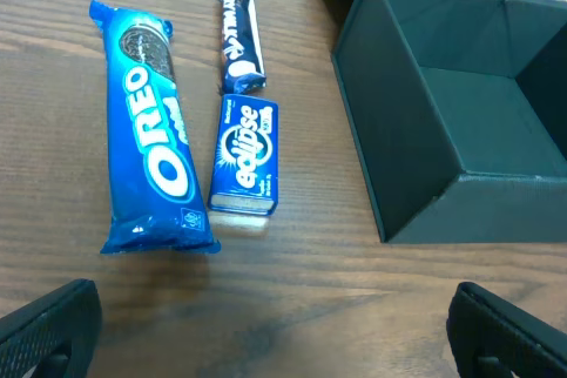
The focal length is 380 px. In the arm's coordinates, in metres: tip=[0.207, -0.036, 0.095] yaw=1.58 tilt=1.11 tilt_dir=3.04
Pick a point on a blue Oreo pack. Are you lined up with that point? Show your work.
Blue Oreo pack: at (160, 220)
Where the gripper would land if it went straight down: (219, 371)
Error right in the image: about -0.037 m
Error up in the image: about 0.057 m
Image right, in the arm's axes = (cos(yaw), sin(yaw)) = (cos(1.58), sin(1.58)) = (-0.009, 1.000)
Image up, in the arm's axes = (-sin(yaw), cos(yaw)) = (-1.000, -0.009)
Move = error right * image right + error up * image up = -0.037 * (-0.009, 1.000) + 0.057 * (-1.000, -0.009) = (-0.057, -0.038) m
New position = tip + move = (0.207, -0.036) + (-0.057, -0.038) = (0.150, -0.074) m
Length of the move = sqrt((-0.057)^2 + (-0.038)^2) = 0.069 m
Lined up (within 0.02 m)? 0.069 >= 0.02, so no
